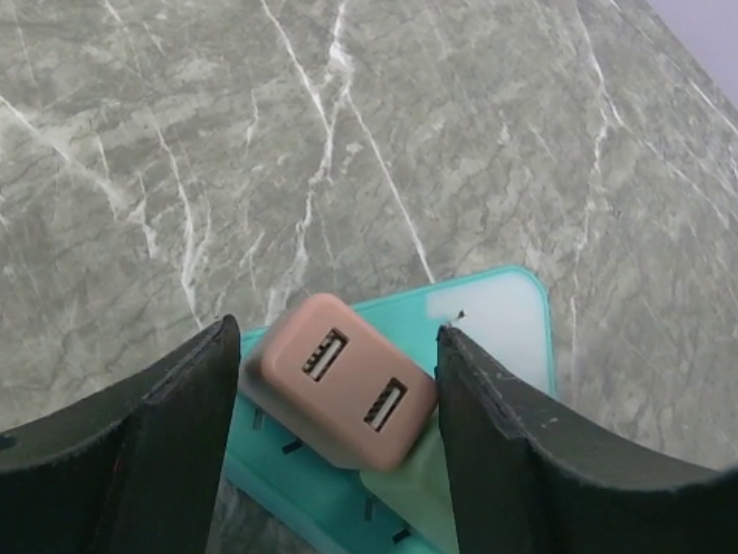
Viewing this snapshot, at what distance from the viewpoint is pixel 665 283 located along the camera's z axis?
0.36 metres

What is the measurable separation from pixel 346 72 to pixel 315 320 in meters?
0.19

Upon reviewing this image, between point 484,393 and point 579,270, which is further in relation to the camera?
point 579,270

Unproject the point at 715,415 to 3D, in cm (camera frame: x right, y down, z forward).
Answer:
(18.6, 7.4, 32.8)

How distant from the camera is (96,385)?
0.604 feet

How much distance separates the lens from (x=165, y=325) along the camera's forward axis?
7.96 inches

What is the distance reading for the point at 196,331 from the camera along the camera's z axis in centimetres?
20.7

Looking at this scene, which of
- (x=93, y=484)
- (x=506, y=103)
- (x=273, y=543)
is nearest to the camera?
(x=93, y=484)

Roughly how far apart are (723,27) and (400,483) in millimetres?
549

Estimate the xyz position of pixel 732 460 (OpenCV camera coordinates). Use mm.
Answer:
(190, 96, 319)

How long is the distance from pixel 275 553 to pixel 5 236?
0.13 m

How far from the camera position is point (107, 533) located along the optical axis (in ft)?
0.25

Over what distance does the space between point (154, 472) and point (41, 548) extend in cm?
3.1

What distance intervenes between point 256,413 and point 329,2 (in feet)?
0.77

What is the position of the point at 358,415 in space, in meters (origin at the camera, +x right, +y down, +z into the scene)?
(-0.002, 0.031, 0.138)

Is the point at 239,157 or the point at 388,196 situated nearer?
the point at 239,157

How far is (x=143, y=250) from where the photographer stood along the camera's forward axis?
0.21 meters

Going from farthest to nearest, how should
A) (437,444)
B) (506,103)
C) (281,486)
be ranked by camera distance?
(506,103) > (281,486) > (437,444)

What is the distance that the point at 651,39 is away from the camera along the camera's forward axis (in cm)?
49.9

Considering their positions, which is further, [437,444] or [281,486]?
[281,486]

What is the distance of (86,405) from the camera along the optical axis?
0.09 metres

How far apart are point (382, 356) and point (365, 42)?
0.727 feet

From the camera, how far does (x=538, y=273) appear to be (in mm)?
304
